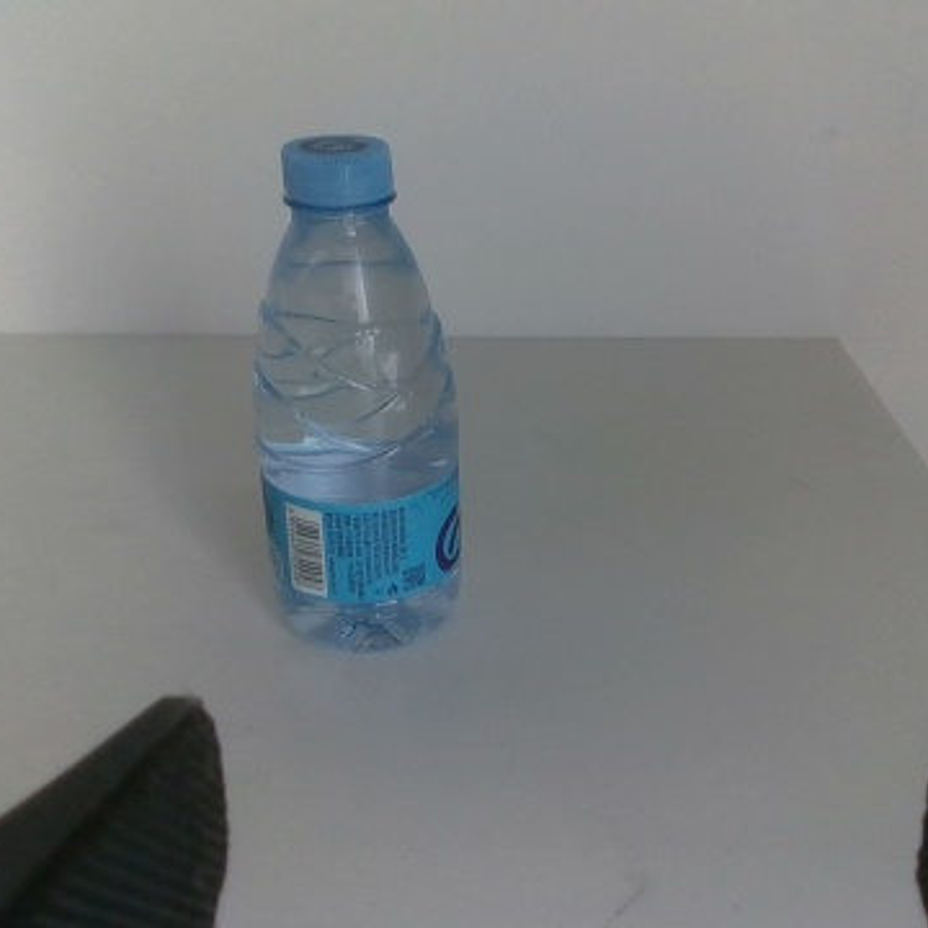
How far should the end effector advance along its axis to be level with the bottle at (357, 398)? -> Around 9.4 inches forward.
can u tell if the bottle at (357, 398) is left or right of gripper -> Left, judging by the image.
